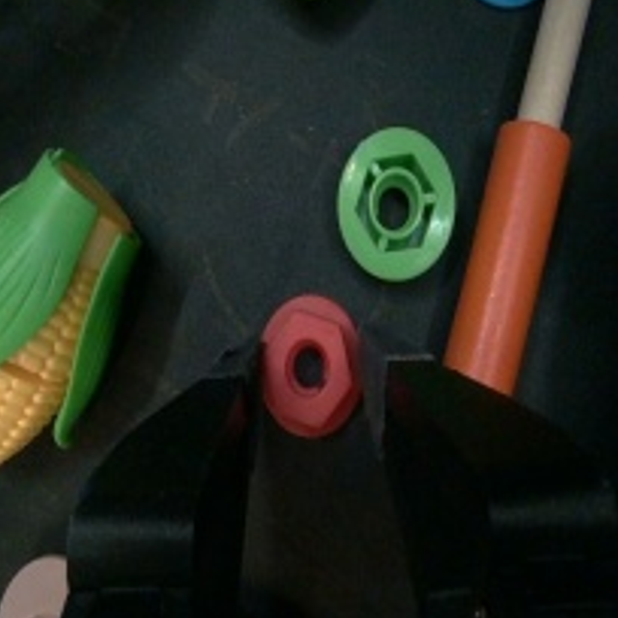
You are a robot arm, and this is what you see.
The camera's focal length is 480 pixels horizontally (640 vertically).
Measured from the camera, the closer of the corn cob at pixel (19, 316) and the black table at pixel (171, 92) is the corn cob.
The depth of point (59, 198) is twelve centimetres.
In this image, the depth of the green nut at pixel (392, 198) is roughly fourteen centimetres.
Judging by eye, point (471, 355) is thirteen centimetres from the camera.
